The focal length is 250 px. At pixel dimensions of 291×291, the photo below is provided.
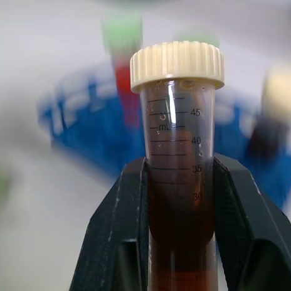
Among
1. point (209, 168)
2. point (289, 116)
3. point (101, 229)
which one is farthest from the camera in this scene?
point (289, 116)

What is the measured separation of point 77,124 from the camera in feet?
0.829

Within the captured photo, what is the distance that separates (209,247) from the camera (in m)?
0.086

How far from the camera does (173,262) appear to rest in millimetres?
84

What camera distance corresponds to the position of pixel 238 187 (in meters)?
0.069

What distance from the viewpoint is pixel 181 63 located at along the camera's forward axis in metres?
0.076

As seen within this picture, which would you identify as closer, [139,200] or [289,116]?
[139,200]

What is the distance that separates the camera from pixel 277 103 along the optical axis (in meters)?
0.153

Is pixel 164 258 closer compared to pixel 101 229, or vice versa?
pixel 101 229

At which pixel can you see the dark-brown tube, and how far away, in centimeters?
[176, 158], 8.0 centimeters

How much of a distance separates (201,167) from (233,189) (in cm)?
1.4

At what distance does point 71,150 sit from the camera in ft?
0.787

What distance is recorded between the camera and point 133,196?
0.069m

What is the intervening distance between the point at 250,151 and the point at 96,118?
0.498 feet

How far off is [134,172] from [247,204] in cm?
3.5

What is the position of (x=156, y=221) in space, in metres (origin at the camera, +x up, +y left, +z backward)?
(-0.026, -0.004, -0.086)

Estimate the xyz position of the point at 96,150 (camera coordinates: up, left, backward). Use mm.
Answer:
(-5, 45, -233)

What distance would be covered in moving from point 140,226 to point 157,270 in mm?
35
